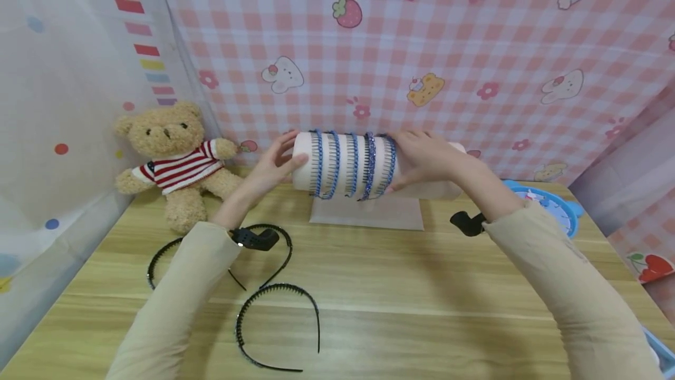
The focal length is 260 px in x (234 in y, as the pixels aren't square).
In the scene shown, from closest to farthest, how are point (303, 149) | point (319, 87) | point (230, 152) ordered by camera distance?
1. point (303, 149)
2. point (319, 87)
3. point (230, 152)

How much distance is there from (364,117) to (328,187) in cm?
21.2

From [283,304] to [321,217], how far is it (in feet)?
0.63

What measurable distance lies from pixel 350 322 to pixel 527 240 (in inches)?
11.32

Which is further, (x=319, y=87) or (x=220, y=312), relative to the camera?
(x=319, y=87)

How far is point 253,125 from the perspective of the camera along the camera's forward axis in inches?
21.92

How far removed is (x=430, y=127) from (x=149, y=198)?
626mm

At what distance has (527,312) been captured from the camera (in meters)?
0.43

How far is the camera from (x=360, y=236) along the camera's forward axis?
20.90 inches

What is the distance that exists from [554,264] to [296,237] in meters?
0.40

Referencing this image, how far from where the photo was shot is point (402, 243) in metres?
0.53

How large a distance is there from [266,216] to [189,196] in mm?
153

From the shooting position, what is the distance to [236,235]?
35.6 cm

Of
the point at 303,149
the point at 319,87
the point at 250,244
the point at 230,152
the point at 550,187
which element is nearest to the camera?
the point at 250,244

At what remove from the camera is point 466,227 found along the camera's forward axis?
1.148ft

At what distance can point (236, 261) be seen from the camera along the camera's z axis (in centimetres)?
48.1

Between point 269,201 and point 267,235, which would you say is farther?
point 269,201

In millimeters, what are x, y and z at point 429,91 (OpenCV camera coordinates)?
(164, -202, 486)

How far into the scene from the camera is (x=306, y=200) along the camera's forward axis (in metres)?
0.60

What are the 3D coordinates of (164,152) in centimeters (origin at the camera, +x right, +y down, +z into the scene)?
(-33.4, -7.8, 50.1)

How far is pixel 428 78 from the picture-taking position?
1.521 ft

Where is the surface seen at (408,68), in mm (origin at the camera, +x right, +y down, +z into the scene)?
(118, -234, 456)

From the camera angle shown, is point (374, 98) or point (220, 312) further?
point (374, 98)
